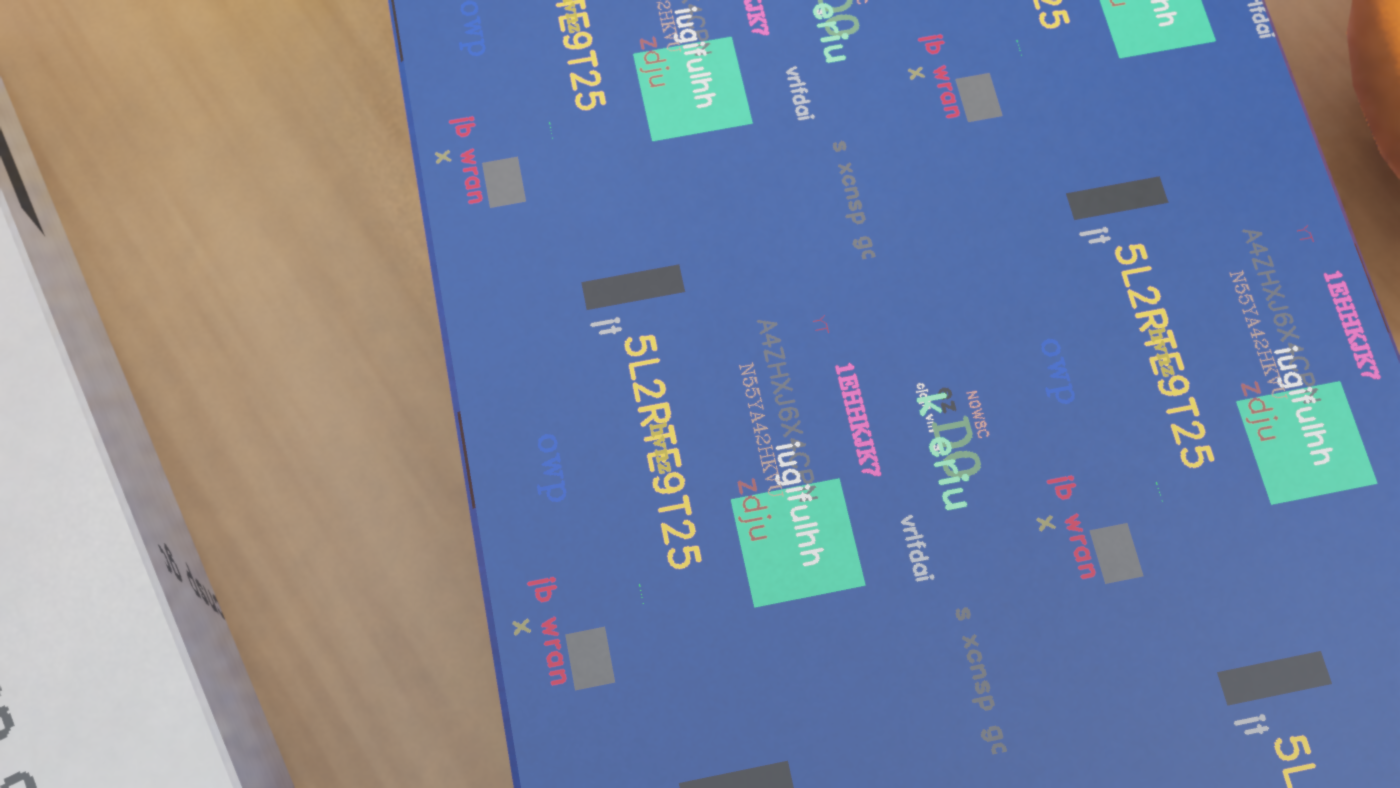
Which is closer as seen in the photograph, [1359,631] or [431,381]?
[1359,631]

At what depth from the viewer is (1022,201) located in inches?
7.56

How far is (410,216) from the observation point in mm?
264

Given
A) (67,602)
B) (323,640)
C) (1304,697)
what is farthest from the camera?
(323,640)

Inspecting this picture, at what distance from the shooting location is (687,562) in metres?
0.177

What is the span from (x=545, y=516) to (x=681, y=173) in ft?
0.144

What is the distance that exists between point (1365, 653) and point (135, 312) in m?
0.183

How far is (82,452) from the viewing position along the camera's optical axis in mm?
210

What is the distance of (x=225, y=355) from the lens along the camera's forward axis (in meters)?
0.256

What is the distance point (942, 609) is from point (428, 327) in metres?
0.112

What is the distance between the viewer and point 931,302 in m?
0.187

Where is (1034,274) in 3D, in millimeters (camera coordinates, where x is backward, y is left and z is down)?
(-189, -38, -14)

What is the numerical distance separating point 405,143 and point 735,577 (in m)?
0.122

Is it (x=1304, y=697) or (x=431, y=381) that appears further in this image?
(x=431, y=381)

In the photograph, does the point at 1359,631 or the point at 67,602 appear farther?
the point at 67,602

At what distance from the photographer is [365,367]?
255 millimetres

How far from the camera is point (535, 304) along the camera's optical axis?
0.187m

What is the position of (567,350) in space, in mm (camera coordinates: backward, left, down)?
(-185, 15, -5)

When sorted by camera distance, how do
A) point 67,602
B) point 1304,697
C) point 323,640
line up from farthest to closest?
1. point 323,640
2. point 67,602
3. point 1304,697

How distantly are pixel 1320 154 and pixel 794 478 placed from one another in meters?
0.074

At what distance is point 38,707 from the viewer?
0.198 metres

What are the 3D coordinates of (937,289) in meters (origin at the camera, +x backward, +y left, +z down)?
(-0.188, -0.027, -0.012)

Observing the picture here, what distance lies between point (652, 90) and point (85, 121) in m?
0.120
